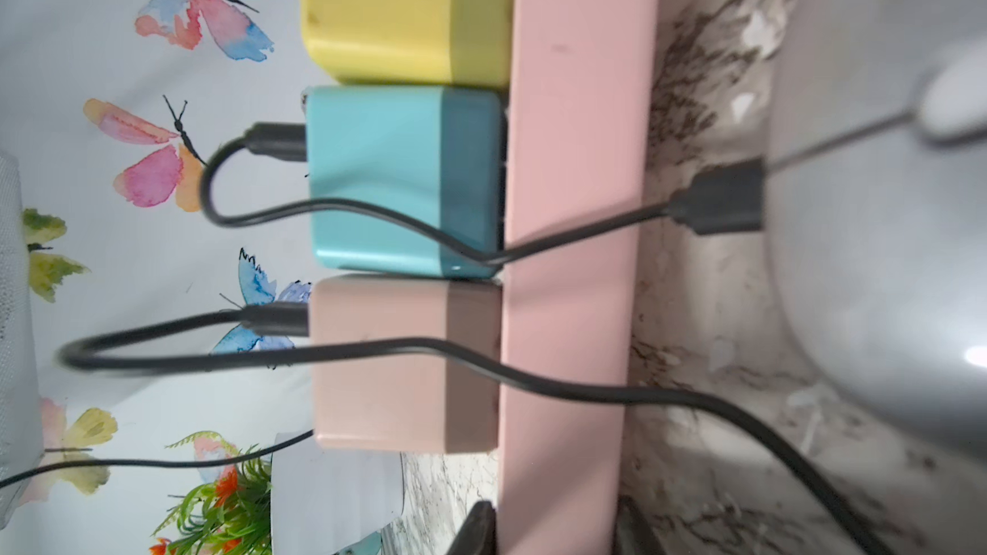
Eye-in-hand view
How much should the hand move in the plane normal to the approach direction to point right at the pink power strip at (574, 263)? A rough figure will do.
1cm right, then 6cm up.

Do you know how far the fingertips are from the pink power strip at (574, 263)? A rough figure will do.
Roughly 6cm.

